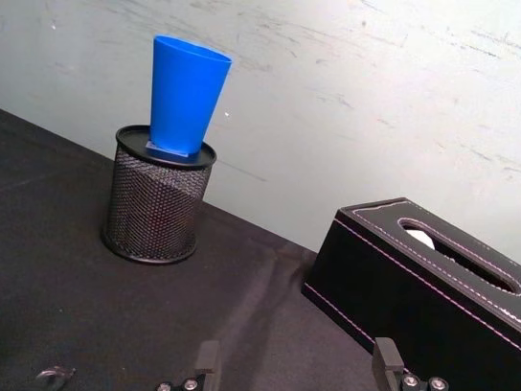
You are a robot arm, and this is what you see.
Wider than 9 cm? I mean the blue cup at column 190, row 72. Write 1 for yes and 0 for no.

0

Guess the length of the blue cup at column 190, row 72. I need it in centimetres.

Looks like 9.6 cm.

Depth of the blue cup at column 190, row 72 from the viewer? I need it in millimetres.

It's 281 mm away.

